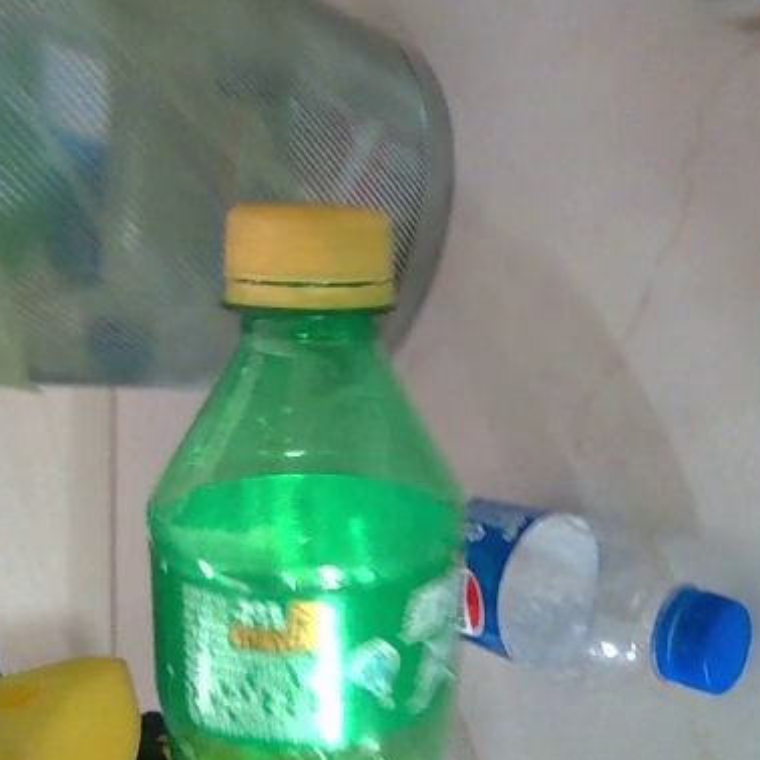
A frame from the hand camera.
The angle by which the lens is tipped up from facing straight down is 55°.
